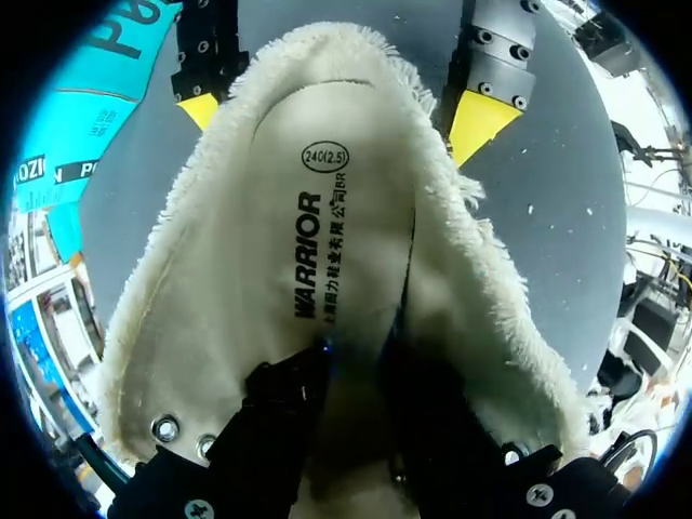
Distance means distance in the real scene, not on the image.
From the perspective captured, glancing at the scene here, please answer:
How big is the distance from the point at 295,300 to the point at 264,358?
0.033m

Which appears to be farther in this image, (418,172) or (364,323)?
(364,323)

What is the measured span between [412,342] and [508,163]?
0.309ft

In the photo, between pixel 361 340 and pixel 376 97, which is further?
pixel 361 340

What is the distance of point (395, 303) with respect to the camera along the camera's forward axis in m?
0.088

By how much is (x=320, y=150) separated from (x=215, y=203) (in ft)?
0.134

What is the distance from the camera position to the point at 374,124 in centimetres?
7.2

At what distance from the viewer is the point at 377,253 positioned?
85mm

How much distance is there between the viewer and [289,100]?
6.7 cm

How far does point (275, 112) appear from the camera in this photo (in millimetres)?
68

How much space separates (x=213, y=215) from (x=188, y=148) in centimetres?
8.1

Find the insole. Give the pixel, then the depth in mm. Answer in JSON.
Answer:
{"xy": [325, 195], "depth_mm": 80}

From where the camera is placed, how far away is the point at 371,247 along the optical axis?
0.085m

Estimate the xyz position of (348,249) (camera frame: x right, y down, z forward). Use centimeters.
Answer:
(-0.1, -0.6, 8.6)

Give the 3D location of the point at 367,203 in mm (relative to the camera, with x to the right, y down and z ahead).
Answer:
(5, -23, 81)

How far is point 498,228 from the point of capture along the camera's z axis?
9.0cm

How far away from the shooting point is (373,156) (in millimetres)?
76
